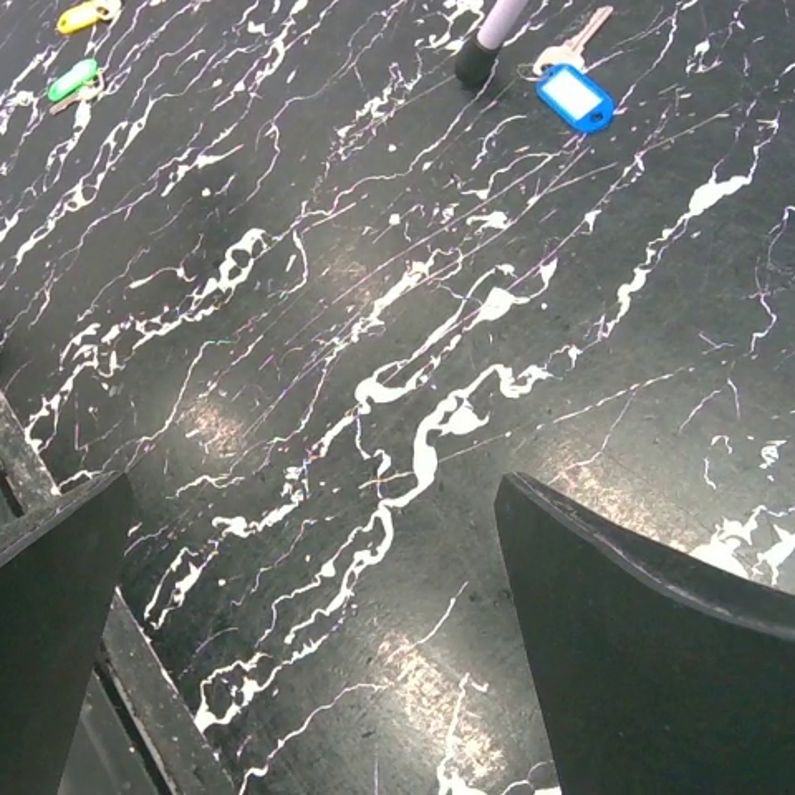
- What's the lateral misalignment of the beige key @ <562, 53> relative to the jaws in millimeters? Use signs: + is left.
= -134
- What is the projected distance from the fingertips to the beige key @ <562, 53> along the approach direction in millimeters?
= 292
